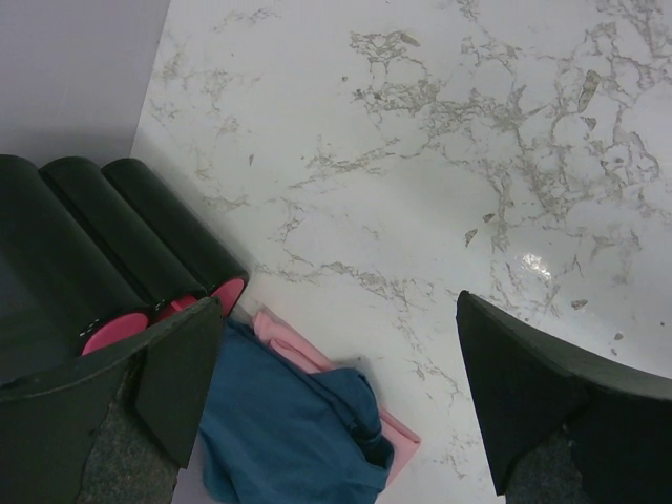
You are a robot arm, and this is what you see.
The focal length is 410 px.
**What is the Euclidean distance between the surface at 96,175 and the surface at 160,335?
A: 48.2 inches B: 14.5 inches C: 32.3 inches D: 21.7 inches**
B

**Under 37 inches from the camera, the surface at 302,185?
A: Yes B: No**
A

**Which one is more in the foreground, the surface at 131,397 or the surface at 412,72?
A: the surface at 131,397 B: the surface at 412,72**
A

**is the surface at 160,335 closer than 9 inches to the camera
A: No B: Yes**
B

**What is the depth value of the surface at 522,129?
A: 17.1 inches B: 11.6 inches C: 25.2 inches**
B

